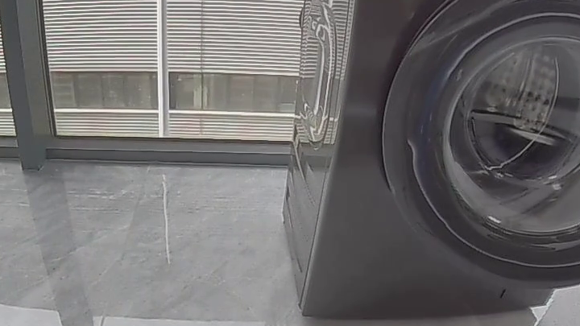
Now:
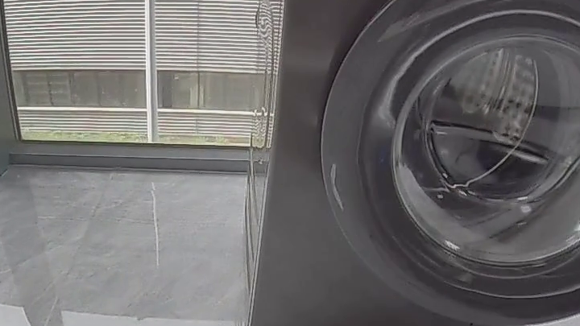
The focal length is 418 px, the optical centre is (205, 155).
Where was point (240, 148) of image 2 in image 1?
[278, 142]
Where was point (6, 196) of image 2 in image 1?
[48, 188]
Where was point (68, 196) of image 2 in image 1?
[110, 188]
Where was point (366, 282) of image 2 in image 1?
[412, 256]
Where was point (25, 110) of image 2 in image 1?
[61, 106]
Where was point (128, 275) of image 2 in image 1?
[179, 260]
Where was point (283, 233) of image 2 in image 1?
[342, 211]
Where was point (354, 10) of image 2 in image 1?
[412, 12]
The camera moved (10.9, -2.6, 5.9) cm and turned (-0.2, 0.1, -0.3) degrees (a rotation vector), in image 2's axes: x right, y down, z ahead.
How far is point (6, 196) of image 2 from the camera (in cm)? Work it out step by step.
In image 1: (48, 188)
Lens distortion: too large to triangulate
Depth ≈ 118.7 cm
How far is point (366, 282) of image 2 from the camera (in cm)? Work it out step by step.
In image 1: (412, 256)
Lens distortion: too large to triangulate
Depth ≈ 64.8 cm
